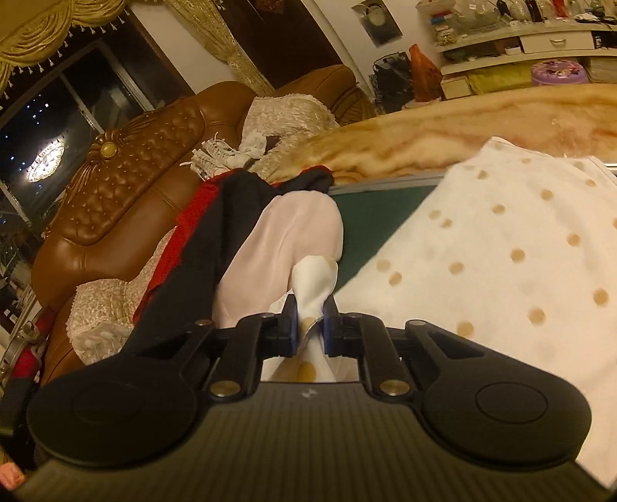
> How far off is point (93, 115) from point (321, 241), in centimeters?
304.9
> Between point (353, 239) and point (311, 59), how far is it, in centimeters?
247.6
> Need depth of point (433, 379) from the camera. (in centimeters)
6.3
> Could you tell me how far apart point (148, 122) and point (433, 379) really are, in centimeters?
192.6
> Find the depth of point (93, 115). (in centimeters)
205.8
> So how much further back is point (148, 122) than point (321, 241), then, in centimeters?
118.9
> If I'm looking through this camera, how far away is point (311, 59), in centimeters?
218.2
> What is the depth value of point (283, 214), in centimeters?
33.7
